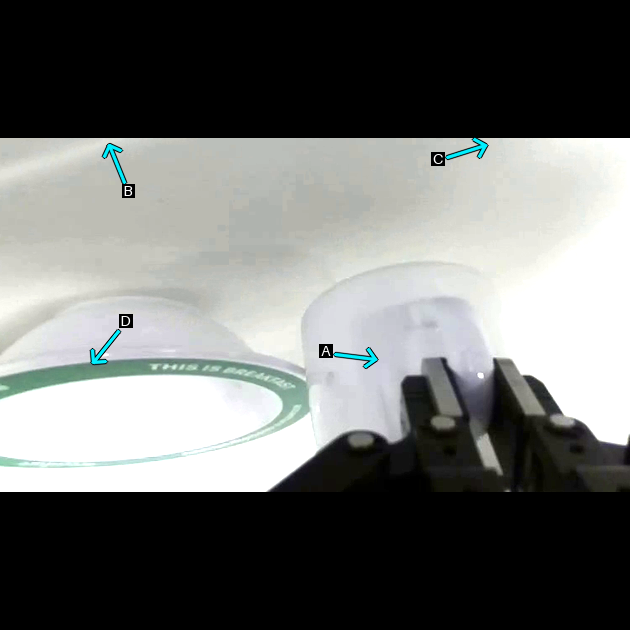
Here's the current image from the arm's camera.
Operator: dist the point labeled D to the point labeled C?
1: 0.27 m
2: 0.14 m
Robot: 2
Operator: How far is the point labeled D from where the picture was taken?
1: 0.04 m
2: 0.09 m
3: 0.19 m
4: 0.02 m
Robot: 3
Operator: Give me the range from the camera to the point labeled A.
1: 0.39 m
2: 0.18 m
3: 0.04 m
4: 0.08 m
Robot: 2
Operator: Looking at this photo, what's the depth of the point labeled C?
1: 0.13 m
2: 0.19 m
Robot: 2
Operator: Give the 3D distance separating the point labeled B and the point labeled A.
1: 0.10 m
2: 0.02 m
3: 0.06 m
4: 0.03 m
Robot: 1
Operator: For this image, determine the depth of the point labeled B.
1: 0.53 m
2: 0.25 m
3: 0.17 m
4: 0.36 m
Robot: 3
